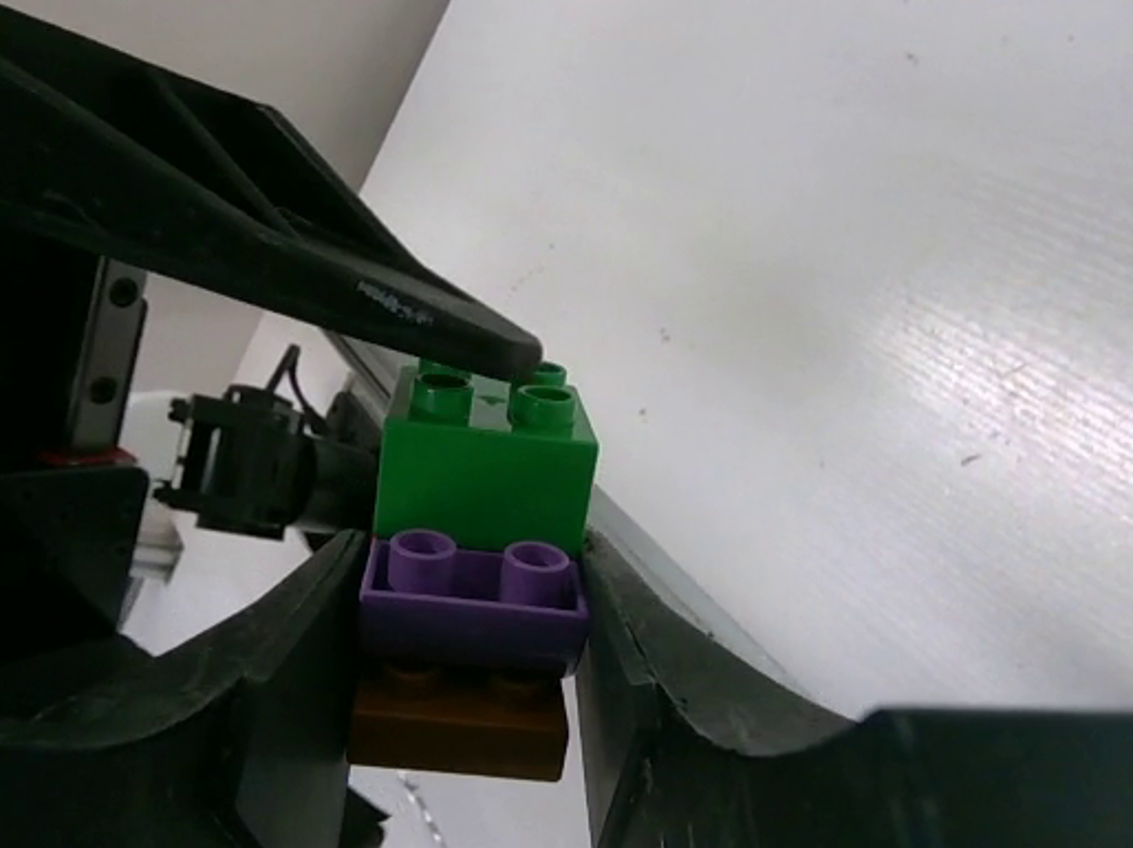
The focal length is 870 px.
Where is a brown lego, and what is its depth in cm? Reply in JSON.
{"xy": [428, 719], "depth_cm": 12.2}
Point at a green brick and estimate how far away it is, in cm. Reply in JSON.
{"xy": [492, 479], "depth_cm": 12.8}
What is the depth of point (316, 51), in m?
0.71
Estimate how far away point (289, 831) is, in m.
0.09
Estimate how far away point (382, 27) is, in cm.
72.1
